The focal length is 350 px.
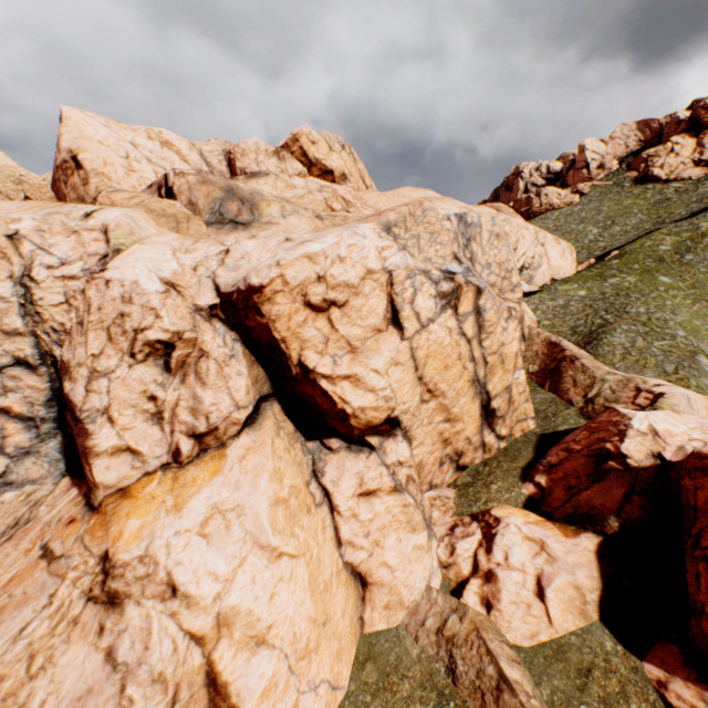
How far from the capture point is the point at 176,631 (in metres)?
10.9

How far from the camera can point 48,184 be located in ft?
227

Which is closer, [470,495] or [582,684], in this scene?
[582,684]

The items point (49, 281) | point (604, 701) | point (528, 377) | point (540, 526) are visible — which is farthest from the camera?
point (528, 377)

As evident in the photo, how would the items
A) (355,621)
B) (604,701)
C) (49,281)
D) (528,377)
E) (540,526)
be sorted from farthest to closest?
(528,377)
(49,281)
(540,526)
(355,621)
(604,701)

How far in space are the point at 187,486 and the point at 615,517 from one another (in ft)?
59.0

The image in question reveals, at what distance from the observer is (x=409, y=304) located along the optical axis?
55.7ft

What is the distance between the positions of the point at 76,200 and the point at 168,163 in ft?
35.5

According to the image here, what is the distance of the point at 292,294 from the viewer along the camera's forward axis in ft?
48.0

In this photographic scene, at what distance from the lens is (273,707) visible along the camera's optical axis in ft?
36.5

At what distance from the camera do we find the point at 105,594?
11.5 meters

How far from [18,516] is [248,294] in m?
15.4

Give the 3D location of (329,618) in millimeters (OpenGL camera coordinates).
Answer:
(-934, -9946, -13289)

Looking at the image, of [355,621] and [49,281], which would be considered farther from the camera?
[49,281]

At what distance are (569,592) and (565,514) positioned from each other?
3832mm

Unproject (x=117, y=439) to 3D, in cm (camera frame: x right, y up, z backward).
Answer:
(-957, -347, -1434)

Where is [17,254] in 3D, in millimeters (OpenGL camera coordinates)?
(-16727, 4916, -17578)

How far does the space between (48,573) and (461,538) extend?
1603cm

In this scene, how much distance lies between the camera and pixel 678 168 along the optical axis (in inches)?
2446

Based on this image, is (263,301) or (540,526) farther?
(540,526)

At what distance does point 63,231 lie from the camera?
18.7 meters

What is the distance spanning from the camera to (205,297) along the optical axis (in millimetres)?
16953

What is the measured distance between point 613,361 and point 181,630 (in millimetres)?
30346
